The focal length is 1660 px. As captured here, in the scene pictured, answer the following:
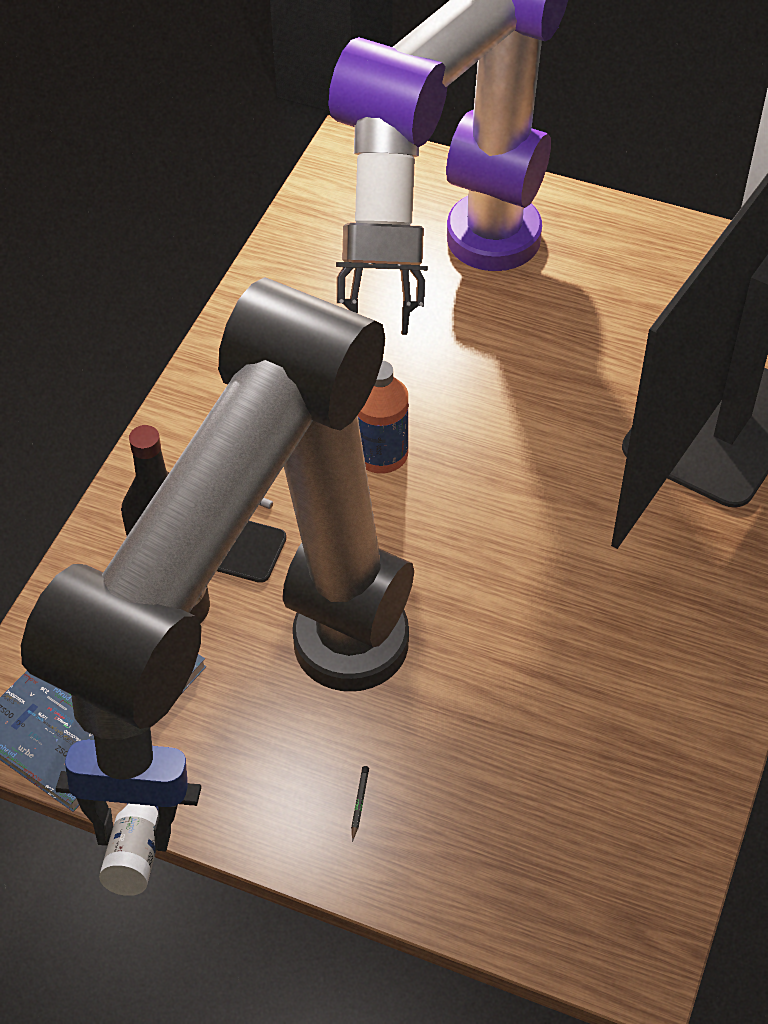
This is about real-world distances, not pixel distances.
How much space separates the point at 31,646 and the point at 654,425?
0.730 metres

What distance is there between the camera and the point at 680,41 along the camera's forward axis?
155.19 inches

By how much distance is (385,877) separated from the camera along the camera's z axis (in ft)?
5.515

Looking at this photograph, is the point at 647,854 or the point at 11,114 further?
the point at 11,114

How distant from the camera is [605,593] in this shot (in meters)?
1.888

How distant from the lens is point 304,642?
181.0cm

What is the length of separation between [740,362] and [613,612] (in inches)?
12.70

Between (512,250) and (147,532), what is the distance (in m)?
0.998

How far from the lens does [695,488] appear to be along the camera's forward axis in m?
1.968

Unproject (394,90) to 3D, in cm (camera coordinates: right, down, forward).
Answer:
(1.2, -46.7, 183.7)

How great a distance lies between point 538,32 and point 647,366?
20.77 inches

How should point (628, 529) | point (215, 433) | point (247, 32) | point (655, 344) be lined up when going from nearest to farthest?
point (215, 433)
point (655, 344)
point (628, 529)
point (247, 32)

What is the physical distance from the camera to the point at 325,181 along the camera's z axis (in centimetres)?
230.7

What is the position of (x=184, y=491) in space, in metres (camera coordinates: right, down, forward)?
(-0.159, -0.016, 1.320)

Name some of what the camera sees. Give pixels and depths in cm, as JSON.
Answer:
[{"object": "bottle", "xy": [385, 423], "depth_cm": 192.1}]

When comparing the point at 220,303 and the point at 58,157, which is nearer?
the point at 220,303

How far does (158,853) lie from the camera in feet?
5.623

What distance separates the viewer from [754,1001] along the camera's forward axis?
253.6 centimetres
